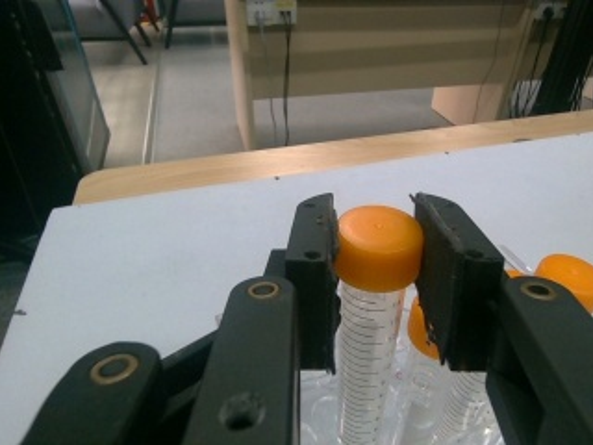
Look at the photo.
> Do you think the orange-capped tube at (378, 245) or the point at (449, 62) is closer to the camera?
orange-capped tube at (378, 245)
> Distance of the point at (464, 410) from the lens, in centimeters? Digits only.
13.9
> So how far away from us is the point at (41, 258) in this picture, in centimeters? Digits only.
32.1
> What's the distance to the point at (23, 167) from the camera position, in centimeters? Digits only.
123.1
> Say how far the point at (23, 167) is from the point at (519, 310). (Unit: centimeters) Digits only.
143.9
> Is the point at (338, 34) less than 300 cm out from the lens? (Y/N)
Y
